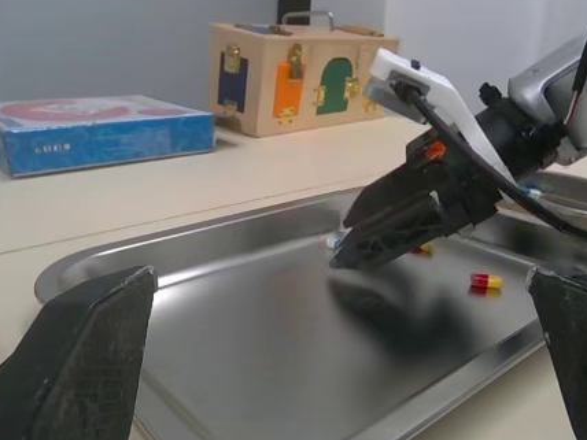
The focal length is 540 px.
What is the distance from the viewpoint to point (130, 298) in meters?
0.087

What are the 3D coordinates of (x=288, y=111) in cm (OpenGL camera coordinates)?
(-0.6, 14.6, -73.6)

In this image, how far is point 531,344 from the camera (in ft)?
0.751

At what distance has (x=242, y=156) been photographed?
0.621 m

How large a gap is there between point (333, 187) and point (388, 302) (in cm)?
23.1

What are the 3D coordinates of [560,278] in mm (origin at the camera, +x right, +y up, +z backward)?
(45, -10, -91)

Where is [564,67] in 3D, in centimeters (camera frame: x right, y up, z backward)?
(15.3, 8.6, -30.6)

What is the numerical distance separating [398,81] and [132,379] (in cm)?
24.3

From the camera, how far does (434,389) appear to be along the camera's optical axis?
0.196 metres

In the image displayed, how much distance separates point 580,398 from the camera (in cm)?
8.4

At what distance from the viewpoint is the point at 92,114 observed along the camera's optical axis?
0.598 meters

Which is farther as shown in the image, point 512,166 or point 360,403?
point 512,166

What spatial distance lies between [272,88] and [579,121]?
0.452 metres

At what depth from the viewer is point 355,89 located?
0.832 metres

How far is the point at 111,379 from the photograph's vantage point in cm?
7.8

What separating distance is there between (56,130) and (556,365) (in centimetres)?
53.0

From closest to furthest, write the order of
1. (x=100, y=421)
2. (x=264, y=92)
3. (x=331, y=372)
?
(x=100, y=421)
(x=331, y=372)
(x=264, y=92)

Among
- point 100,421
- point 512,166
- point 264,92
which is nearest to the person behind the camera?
point 100,421

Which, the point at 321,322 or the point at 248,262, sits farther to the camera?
the point at 248,262

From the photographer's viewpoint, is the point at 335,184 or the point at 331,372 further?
the point at 335,184

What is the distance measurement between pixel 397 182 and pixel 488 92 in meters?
0.080

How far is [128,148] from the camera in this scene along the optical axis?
582 millimetres

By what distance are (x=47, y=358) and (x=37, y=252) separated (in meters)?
0.321
